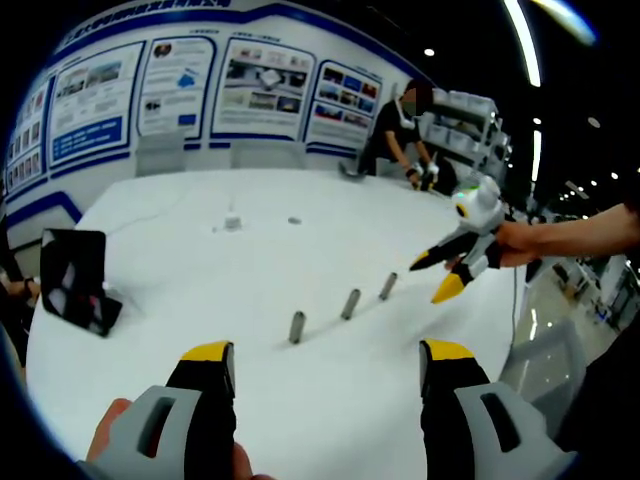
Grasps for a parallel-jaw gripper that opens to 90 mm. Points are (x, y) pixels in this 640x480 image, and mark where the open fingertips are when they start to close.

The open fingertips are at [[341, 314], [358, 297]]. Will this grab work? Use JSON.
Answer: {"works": true}

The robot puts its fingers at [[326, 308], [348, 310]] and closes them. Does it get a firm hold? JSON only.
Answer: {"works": false, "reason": "finger_hits_object"}

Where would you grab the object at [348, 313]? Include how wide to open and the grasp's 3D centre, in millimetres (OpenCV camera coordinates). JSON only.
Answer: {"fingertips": [[339, 311], [361, 301]], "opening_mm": 46, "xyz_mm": [41, 91, 304]}

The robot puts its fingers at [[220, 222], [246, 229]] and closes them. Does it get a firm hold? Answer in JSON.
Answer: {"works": true}

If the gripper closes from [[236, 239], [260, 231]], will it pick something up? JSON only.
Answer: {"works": false, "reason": "misses"}

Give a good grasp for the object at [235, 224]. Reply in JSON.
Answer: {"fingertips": [[221, 226], [244, 226]]}

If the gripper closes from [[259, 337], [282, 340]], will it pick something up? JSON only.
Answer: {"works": false, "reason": "misses"}

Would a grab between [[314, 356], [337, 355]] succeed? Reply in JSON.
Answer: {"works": false, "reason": "misses"}

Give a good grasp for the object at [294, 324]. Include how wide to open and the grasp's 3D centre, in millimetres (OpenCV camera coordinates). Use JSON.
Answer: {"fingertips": [[291, 319], [302, 341]], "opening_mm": 37, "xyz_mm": [-34, 106, 249]}

